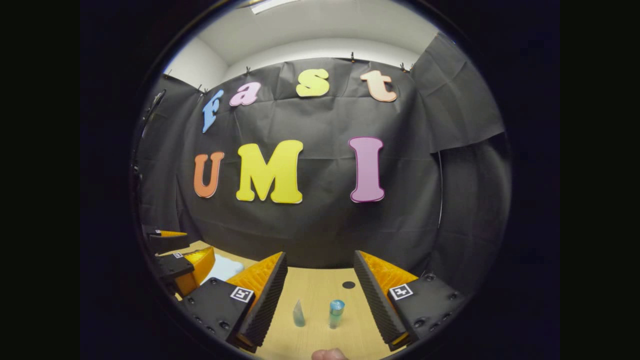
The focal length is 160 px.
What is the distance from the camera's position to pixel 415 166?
0.78 metres

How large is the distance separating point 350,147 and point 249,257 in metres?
0.92

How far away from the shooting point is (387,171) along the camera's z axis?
779 millimetres

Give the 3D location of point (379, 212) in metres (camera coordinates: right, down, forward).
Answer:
(0.323, 0.099, 0.781)

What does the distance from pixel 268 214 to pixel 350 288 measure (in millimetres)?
581

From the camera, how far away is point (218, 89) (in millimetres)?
972

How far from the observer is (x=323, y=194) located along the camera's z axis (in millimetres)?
788

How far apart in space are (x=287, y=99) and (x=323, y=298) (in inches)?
47.94

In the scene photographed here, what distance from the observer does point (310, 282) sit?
2.218 feet

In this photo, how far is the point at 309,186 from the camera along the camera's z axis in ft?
2.64

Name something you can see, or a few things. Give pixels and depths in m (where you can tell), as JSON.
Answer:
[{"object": "blue-capped bottle", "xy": [335, 312]}, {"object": "table", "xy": [320, 290], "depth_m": 0.605}, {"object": "suitcase", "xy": [223, 268]}, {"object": "pale pointed tube", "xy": [299, 314]}]

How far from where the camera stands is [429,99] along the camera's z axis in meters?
0.74

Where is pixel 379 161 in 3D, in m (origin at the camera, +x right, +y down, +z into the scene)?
(0.321, -0.195, 0.774)

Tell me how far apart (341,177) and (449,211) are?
2.357ft

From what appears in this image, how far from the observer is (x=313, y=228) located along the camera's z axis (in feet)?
2.62
